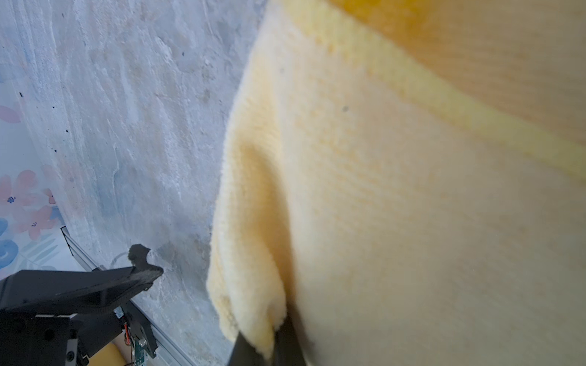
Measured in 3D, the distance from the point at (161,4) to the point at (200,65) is 1.4 inches.
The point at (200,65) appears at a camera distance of 4.5 inches.
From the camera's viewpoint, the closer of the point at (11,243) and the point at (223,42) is the point at (223,42).
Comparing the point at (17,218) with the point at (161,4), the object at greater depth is the point at (17,218).
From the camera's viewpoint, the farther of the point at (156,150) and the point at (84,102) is the point at (84,102).
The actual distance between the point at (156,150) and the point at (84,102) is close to 4.6 inches.
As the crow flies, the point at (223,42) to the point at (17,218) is 25.7 inches.
